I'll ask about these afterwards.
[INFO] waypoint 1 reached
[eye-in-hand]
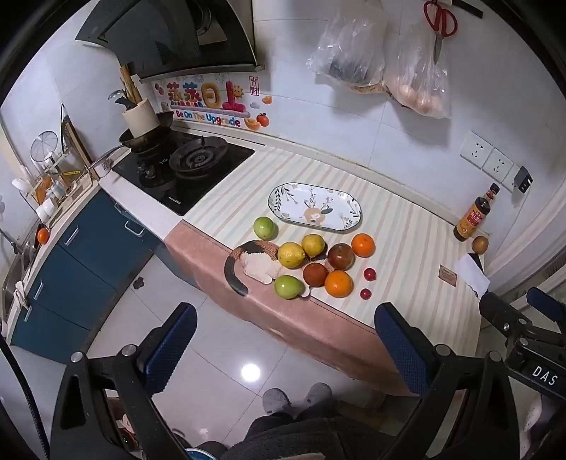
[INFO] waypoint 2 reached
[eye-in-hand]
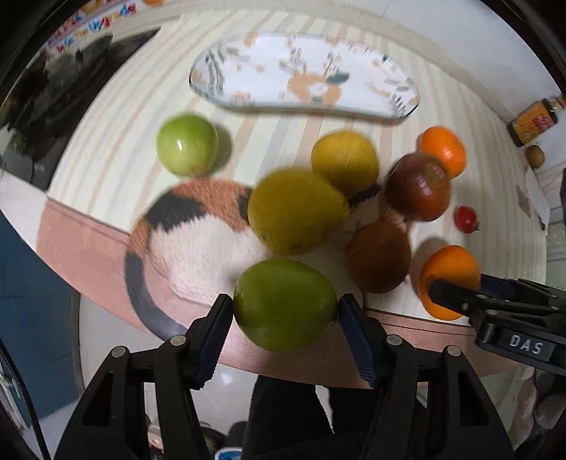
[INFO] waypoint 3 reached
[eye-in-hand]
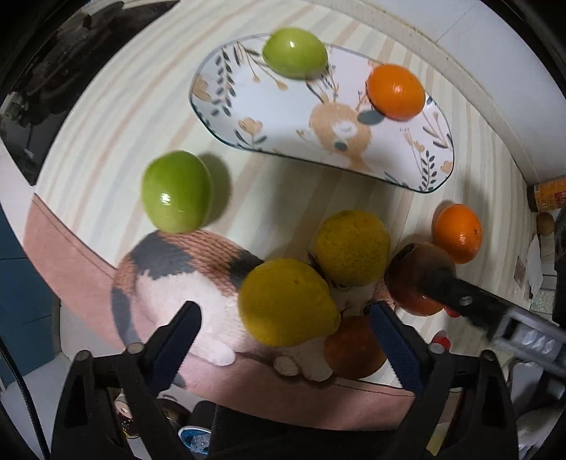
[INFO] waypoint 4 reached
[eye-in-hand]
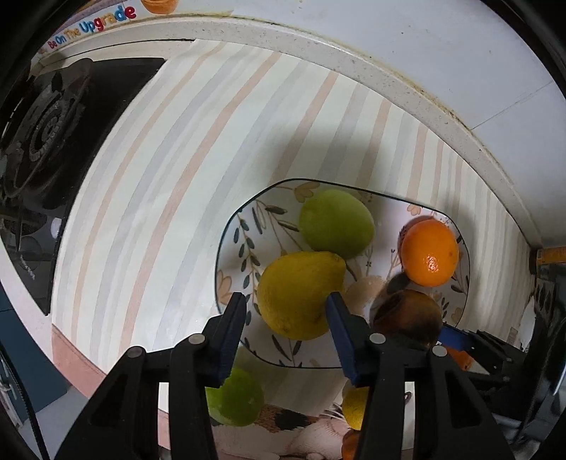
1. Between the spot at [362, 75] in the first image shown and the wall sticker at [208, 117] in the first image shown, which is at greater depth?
The wall sticker at [208, 117] in the first image shown
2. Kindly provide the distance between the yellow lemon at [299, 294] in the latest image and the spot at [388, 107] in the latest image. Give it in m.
0.261 m
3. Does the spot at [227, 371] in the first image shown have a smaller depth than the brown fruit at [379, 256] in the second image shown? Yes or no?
No
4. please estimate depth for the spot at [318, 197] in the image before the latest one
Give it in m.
0.180 m
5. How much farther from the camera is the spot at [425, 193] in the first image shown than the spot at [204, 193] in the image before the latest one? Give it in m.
0.485 m
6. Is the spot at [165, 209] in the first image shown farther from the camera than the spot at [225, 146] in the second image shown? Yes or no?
Yes
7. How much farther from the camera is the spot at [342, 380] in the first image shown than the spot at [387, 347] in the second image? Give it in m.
0.918 m
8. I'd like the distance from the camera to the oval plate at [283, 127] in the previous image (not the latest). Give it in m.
0.170 m
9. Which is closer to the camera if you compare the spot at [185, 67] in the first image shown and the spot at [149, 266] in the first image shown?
The spot at [185, 67] in the first image shown
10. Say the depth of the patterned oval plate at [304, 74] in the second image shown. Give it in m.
0.209 m
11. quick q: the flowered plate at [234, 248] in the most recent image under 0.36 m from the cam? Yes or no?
Yes
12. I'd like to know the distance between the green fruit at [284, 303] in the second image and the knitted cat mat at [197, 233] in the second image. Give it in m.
0.124 m
